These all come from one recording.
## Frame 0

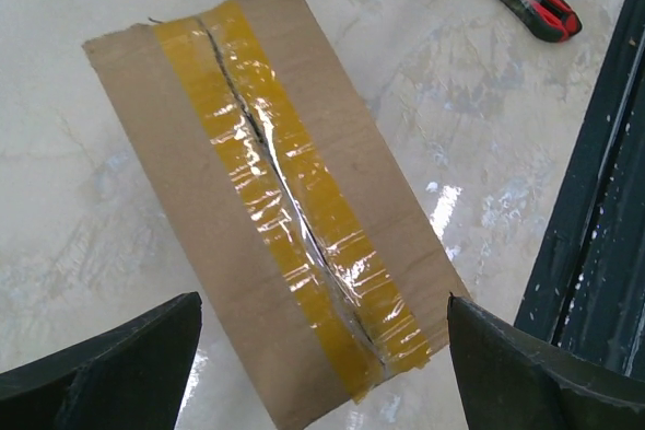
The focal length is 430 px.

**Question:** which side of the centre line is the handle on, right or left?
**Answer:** right

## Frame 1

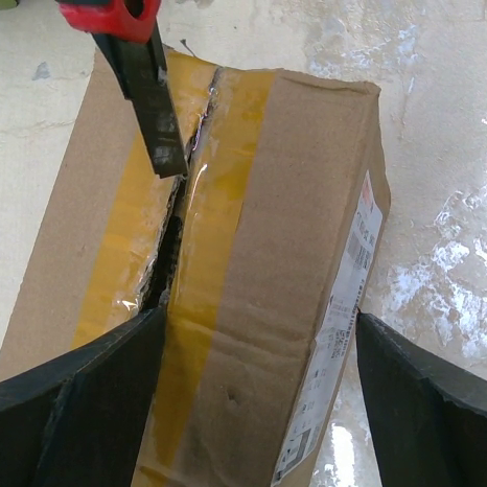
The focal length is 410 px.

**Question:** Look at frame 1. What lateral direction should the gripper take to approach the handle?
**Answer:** left

